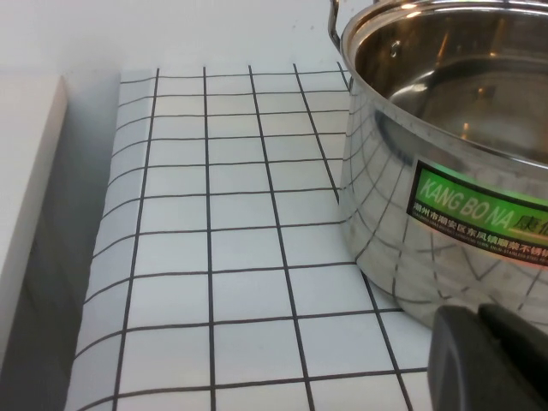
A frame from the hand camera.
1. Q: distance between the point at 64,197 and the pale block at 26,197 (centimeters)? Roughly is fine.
26 centimeters
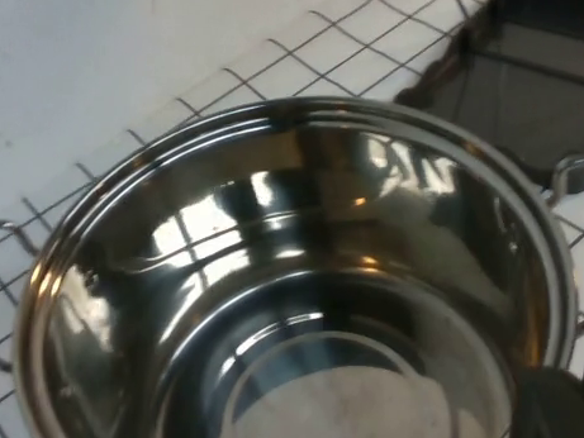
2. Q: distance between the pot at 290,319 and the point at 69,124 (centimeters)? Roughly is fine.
25 centimeters
